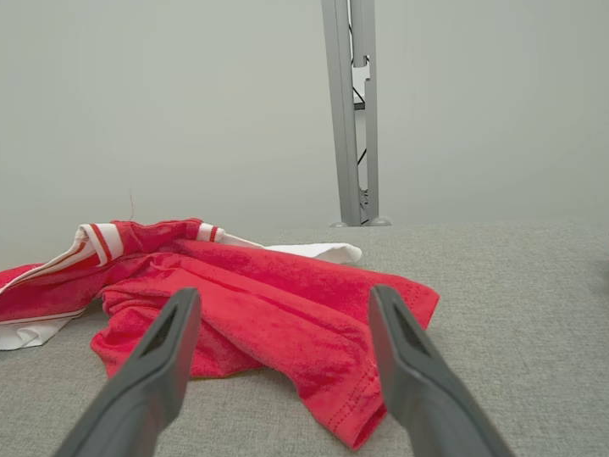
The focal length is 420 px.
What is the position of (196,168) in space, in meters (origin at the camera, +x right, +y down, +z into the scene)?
(-0.192, -0.106, 0.739)

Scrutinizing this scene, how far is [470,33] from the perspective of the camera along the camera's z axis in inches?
23.83

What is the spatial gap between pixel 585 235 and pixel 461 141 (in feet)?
1.08

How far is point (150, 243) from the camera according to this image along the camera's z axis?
28.2cm

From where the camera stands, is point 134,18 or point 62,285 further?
point 134,18

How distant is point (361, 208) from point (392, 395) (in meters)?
0.67

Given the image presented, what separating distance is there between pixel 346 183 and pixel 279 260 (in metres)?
0.48

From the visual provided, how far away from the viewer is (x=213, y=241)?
0.942ft

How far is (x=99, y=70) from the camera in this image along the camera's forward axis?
0.69m

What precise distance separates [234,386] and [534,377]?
16.4cm

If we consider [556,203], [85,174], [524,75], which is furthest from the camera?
[85,174]

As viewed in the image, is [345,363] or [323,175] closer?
[345,363]

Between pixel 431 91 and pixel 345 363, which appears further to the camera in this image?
pixel 431 91

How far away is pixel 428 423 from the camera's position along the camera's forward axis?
0.07m

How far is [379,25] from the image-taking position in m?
0.62

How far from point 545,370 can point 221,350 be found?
7.00 inches

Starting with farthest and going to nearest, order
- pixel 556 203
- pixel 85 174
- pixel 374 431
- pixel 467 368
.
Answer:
pixel 85 174
pixel 556 203
pixel 467 368
pixel 374 431

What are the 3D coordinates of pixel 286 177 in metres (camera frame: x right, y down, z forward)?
(-0.032, -0.086, 0.725)

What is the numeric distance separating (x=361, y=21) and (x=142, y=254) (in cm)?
49.7

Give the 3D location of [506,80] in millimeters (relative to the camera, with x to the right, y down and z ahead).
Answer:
(284, -209, 623)

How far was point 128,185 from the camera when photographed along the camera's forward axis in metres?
0.77

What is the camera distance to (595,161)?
64.9cm

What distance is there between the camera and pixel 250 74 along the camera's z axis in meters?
0.66
